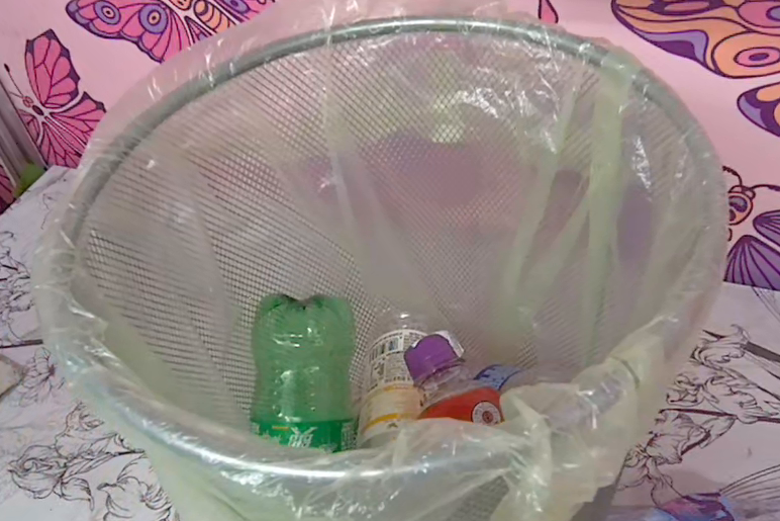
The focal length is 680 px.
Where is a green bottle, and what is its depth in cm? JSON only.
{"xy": [304, 333], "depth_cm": 38.4}
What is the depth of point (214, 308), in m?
0.372
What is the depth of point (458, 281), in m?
0.457
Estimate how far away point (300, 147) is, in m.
0.381
